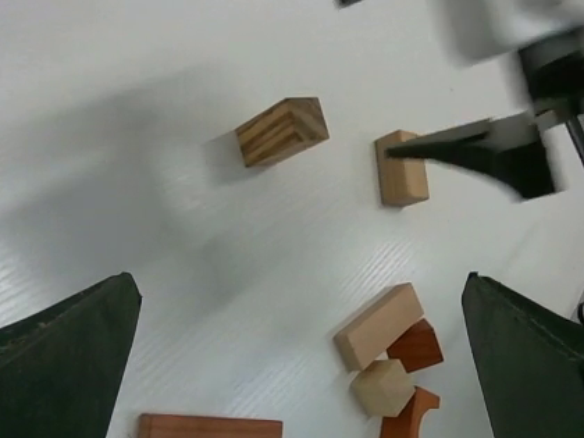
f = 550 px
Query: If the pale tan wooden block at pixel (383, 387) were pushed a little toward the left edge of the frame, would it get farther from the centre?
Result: no
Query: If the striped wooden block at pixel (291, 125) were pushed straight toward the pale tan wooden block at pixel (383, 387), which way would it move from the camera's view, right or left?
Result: right
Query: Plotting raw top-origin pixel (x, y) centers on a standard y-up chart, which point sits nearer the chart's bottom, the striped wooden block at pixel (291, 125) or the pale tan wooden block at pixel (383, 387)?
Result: the striped wooden block
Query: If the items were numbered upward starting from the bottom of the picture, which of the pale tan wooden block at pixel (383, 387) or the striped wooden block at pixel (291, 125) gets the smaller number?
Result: the pale tan wooden block
